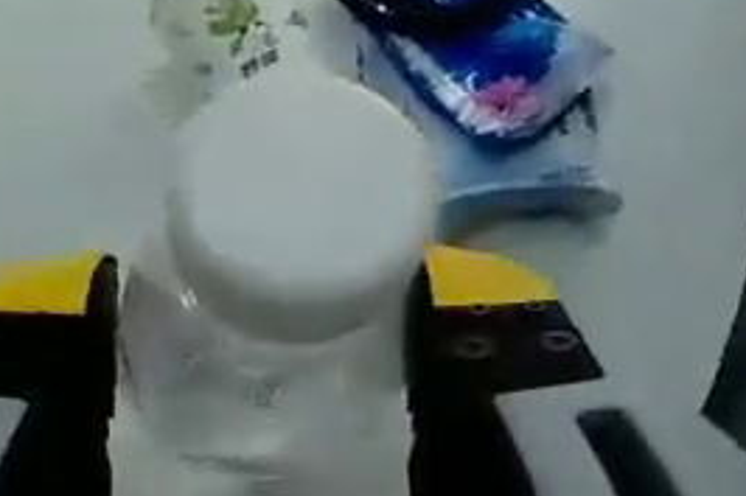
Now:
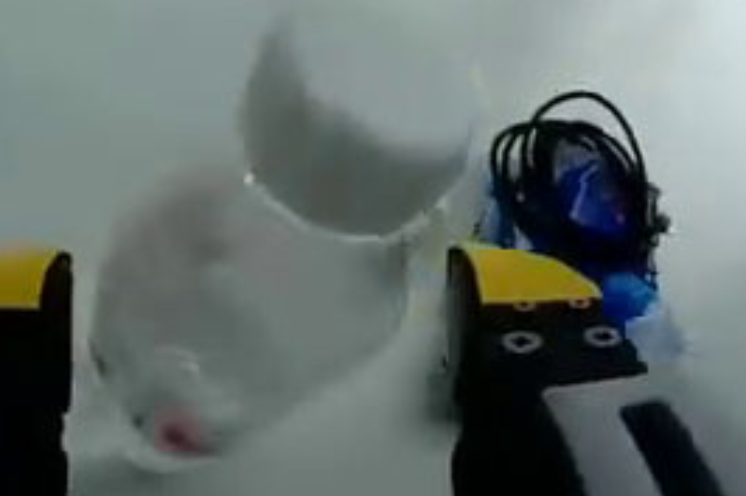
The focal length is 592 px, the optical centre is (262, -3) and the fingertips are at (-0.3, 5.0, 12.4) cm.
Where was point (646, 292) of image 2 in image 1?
[545, 25]
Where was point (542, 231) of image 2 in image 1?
[421, 26]
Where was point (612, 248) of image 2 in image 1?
[491, 3]
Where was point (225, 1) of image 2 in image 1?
out of view
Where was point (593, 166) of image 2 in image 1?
out of view
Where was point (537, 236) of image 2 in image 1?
[420, 35]
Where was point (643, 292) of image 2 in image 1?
[543, 27]
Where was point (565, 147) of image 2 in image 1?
out of view
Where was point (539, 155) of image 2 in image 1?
out of view
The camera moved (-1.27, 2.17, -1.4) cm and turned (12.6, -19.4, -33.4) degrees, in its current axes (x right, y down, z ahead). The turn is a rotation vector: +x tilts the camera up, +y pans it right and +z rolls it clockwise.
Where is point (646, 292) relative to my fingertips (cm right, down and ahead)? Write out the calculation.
Match in image 1: (545, 25)
Lens distortion: too large to triangulate
Depth by eye ≈ 20.9 cm
Right of the camera ≈ 18.0 cm
Down from the camera ≈ 13.9 cm
Offset = (right, down, depth) − fingertips = (18.0, 13.9, 20.9) − (-0.3, 5.0, 12.4) = (18.3, 8.9, 8.5) cm
Between the fingers? no
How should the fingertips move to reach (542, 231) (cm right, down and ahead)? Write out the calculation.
Match in image 1: (421, 26)
Lens distortion: too large to triangulate
Depth by eye ≈ 25.9 cm
Right of the camera ≈ 14.2 cm
Down from the camera ≈ 11.9 cm
Offset = (right, down, depth) − fingertips = (14.2, 11.9, 25.9) − (-0.3, 5.0, 12.4) = (14.5, 6.9, 13.5) cm
Between the fingers? no
